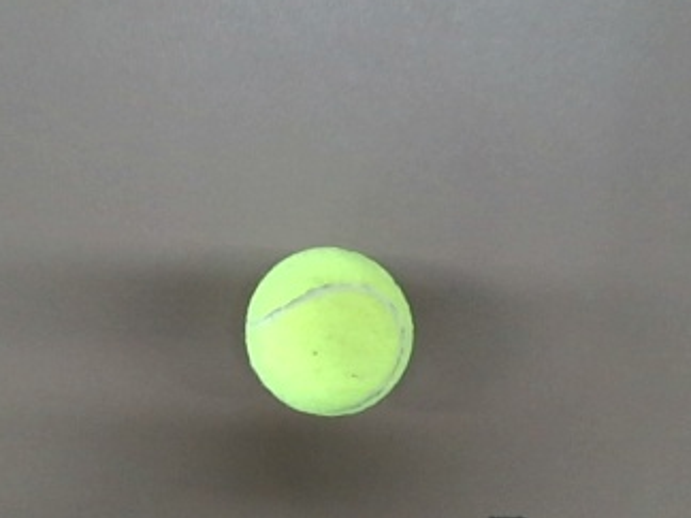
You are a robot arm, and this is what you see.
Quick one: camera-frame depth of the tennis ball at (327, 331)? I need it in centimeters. 30.5 cm
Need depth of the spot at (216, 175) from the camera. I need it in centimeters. 34.8 cm
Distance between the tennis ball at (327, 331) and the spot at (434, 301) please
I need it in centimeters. 7.0 cm
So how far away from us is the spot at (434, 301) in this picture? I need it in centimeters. 35.9 cm
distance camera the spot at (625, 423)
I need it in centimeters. 37.0 cm
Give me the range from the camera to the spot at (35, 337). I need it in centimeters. 35.7 cm
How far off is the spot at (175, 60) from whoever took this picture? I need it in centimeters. 33.9 cm
